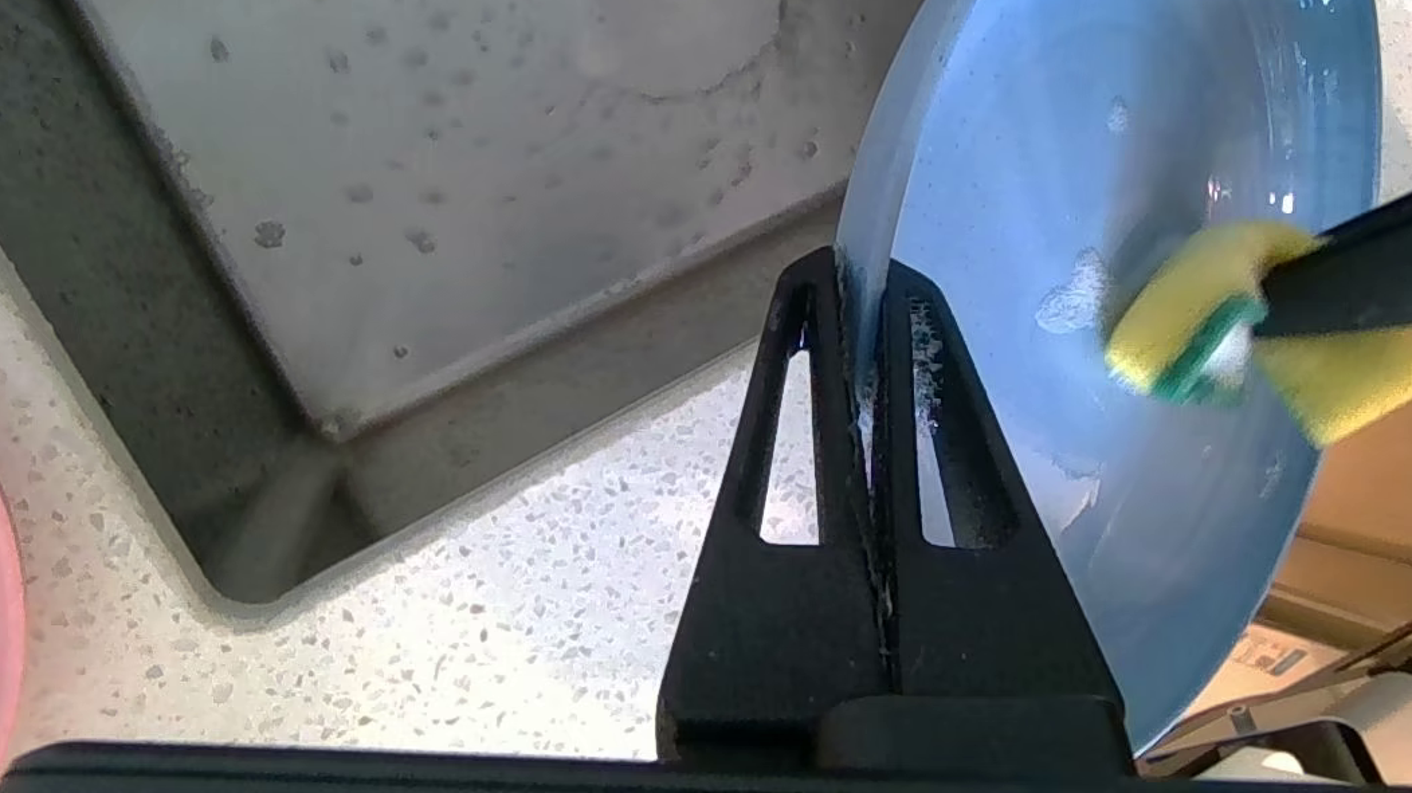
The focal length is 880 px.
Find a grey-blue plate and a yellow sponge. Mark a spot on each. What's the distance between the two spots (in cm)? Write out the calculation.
Grey-blue plate: pixel (1132, 90), depth ≈ 20.2 cm
Yellow sponge: pixel (1180, 348), depth ≈ 21.0 cm
Difference in the image plane ≈ 6.2 cm
Depth difference = 21.0 - 20.2 = 0.8 cm
Straight-line distance = sqrt(difference in the image plane^2 + depth difference^2) = sqrt(6.2^2 + 0.8^2) = 6.3 cm
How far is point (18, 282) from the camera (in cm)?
23.0
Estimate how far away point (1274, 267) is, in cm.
20.2
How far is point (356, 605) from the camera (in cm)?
25.3
